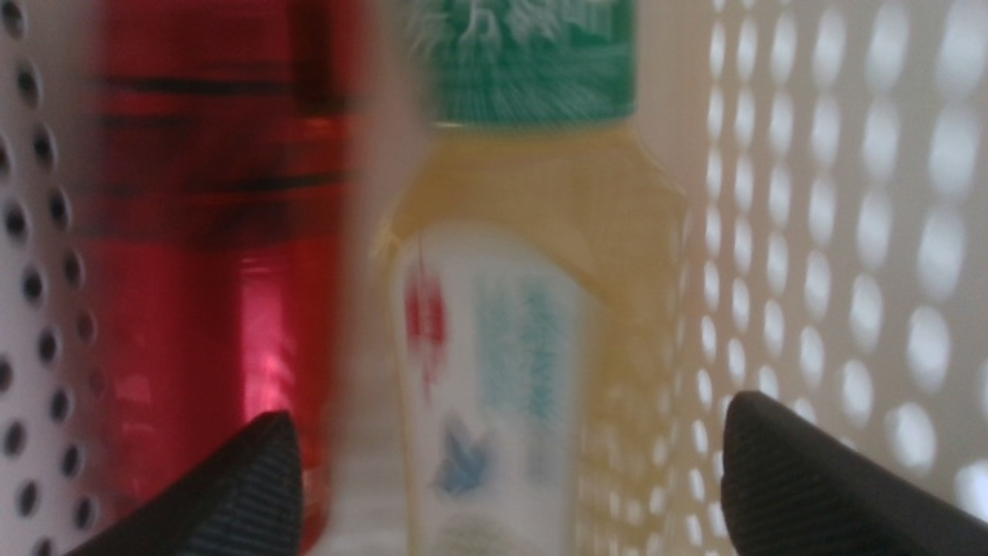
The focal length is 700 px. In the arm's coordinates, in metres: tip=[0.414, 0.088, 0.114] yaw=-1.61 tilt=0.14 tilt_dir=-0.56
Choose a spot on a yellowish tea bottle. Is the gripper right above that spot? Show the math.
Yellowish tea bottle: pixel (525, 278)
Where the gripper would land: (491, 331)
Gap right in the picture ≈ 0.010 m
Gap up in the picture ≈ 0.013 m
Picture right, in the arm's axes = (cos(yaw), sin(yaw)) = (cos(-1.61), sin(-1.61)) = (-0.039, -0.999)
Picture up, in the arm's axes = (-sin(yaw), cos(yaw)) = (0.999, -0.039)
Move = gap right × picture right + gap up × picture up = 0.010 × (-0.039, -0.999) + 0.013 × (0.999, -0.039) = (0.013, -0.010) m
Goal = tip + move = (0.414, 0.088) + (0.013, -0.010) = (0.427, 0.078) m
Length of the move = √(0.013² + (-0.010)²) = 0.016 m
Lined up (within 0.02 m)? 0.016 < 0.02, so yes
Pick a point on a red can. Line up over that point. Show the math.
Red can: pixel (216, 232)
Where the gripper would land: (491, 331)
Gap right in the picture ≈ -0.070 m
Gap up in the picture ≈ 0.028 m
Picture right, in the arm's axes = (cos(yaw), sin(yaw)) = (cos(-1.61), sin(-1.61)) = (-0.039, -0.999)
Picture up, in the arm's axes = (-sin(yaw), cos(yaw)) = (0.999, -0.039)
Move = gap right × picture right + gap up × picture up = -0.070 × (-0.039, -0.999) + 0.028 × (0.999, -0.039) = (0.031, 0.069) m
Goal = tip + move = (0.414, 0.088) + (0.031, 0.069) = (0.445, 0.157) m
Length of the move = √(0.031² + 0.069²) = 0.076 m
Lined up before the move (within 0.02 m)? 0.076 ≥ 0.02, so no
